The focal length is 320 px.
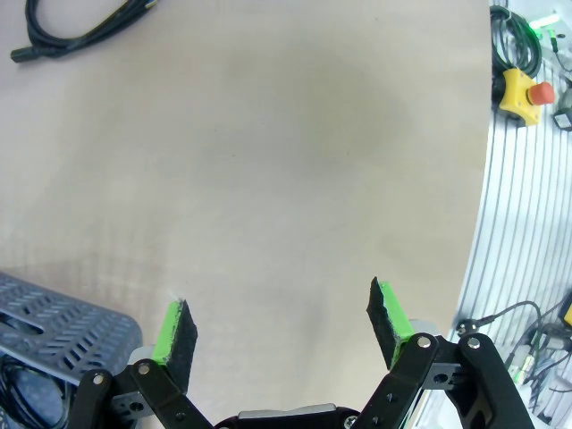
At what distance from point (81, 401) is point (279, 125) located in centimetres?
24.3

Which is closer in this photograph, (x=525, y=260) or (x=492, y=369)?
(x=492, y=369)

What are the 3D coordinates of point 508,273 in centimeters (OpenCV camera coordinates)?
(39.9, 9.8, 48.7)

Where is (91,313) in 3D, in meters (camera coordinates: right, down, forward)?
(-0.172, 0.083, 0.241)

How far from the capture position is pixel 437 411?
487mm

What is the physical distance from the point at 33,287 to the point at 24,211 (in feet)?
0.242

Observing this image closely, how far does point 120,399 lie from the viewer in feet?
0.263

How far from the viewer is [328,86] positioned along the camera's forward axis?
0.269 meters

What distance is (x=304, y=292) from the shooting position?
284 mm

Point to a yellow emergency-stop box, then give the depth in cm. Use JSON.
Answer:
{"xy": [520, 88], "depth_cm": 40.1}

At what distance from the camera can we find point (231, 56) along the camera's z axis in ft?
0.836

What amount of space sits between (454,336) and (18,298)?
593mm

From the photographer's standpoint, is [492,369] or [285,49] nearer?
[492,369]

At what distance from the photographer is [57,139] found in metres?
0.239

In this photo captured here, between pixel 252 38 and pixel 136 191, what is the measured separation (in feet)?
0.550

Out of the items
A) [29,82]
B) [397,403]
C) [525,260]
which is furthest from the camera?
[525,260]

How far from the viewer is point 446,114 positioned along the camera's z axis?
0.947ft

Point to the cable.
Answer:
(71, 44)

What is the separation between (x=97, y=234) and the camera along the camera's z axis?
253 millimetres
